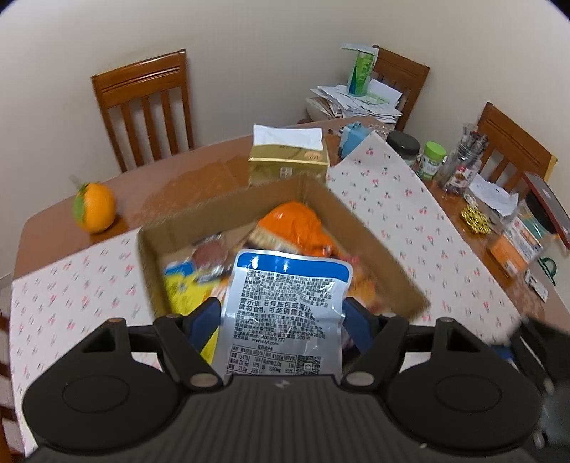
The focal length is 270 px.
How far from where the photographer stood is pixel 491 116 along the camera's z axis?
73.7 centimetres

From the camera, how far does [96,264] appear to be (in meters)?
0.331

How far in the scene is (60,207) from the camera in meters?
0.406

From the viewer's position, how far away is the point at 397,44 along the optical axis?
1.002m

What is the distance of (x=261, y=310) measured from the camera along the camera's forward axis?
0.149 meters

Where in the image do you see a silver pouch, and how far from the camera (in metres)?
(285,310), 0.148 metres

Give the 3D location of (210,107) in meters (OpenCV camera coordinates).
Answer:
(-0.324, -0.601, 1.068)

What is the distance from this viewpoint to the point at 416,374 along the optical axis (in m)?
0.057

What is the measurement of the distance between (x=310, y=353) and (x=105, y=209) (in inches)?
15.03

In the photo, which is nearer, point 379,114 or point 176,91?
point 176,91

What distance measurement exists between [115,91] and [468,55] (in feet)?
4.716

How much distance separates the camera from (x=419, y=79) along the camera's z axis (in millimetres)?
971

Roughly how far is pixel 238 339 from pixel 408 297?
20.6 cm

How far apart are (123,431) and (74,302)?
1.216 ft

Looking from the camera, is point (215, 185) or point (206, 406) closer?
point (206, 406)

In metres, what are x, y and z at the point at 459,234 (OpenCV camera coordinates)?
(0.321, -0.008, 0.402)

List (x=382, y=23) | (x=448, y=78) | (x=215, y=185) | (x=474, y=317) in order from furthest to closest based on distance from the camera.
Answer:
(x=382, y=23), (x=448, y=78), (x=215, y=185), (x=474, y=317)

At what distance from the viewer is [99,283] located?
313 millimetres
